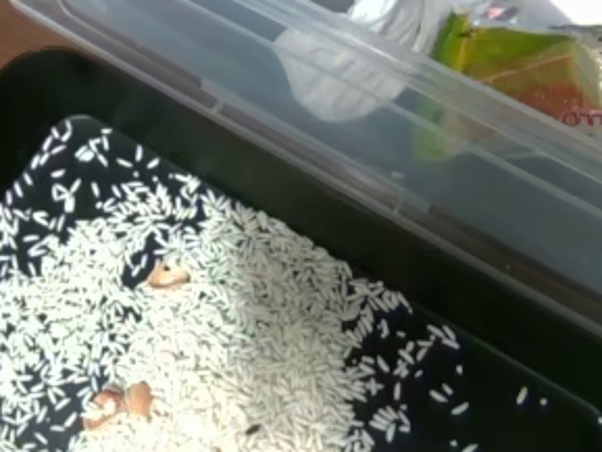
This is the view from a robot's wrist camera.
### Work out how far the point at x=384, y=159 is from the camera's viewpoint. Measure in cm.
25.7 cm

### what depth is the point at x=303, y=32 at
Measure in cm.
20.2 cm

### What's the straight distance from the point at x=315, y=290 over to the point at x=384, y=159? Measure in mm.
55 mm

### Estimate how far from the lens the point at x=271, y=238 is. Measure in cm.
27.1 cm

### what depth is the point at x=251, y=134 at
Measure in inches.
11.0 in

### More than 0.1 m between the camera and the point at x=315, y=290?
Yes

